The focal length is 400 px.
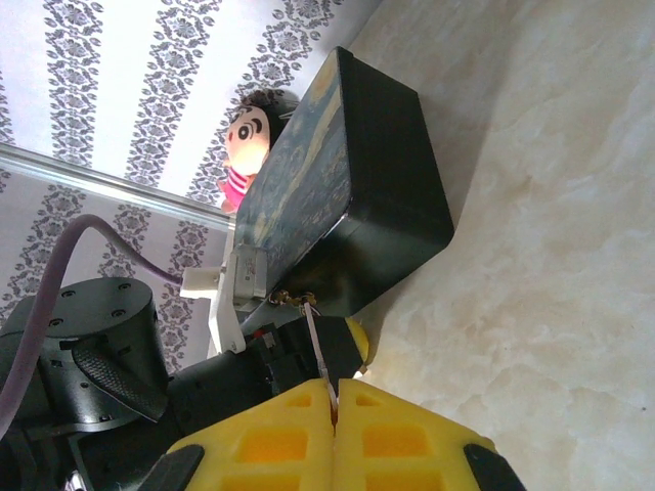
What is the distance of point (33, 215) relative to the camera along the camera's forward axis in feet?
2.63

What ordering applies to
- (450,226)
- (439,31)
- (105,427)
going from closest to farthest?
(105,427)
(450,226)
(439,31)

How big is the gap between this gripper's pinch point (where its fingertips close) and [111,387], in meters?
0.14

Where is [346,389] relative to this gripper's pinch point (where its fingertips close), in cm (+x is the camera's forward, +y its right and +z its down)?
(-0.9, 0.3, -0.6)

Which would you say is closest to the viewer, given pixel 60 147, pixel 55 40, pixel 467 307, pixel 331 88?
pixel 467 307

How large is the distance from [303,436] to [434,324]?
0.22m

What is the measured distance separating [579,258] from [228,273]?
211 mm

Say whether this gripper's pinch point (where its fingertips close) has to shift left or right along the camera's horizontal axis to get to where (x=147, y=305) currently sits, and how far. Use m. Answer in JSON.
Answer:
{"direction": "left", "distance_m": 0.091}

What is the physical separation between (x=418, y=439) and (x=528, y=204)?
0.649 feet

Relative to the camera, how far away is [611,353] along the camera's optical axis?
173 millimetres

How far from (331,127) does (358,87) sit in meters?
0.04

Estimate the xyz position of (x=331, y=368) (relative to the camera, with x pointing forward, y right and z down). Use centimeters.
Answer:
(27.7, 0.2, 8.2)

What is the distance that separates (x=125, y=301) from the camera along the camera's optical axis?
0.666 ft

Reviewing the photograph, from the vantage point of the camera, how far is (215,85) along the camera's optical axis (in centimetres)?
64.3

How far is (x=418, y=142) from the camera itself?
30.9 cm

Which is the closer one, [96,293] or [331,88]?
[96,293]

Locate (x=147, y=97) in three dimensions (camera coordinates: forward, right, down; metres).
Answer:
(0.673, -0.303, -0.256)

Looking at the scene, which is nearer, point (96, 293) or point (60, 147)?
point (96, 293)

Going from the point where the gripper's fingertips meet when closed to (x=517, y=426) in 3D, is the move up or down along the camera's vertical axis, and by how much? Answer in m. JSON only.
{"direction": "down", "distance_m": 0.054}

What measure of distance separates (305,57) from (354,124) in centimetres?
37.0

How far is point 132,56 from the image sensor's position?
60.0cm

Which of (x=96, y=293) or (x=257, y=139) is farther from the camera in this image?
(x=257, y=139)

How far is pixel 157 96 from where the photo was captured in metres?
0.67

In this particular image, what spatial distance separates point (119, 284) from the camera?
21.8 centimetres

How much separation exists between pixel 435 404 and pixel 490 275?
0.09m

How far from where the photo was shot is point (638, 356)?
164 mm

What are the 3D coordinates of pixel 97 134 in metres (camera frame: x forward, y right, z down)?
(0.759, -0.438, -0.220)
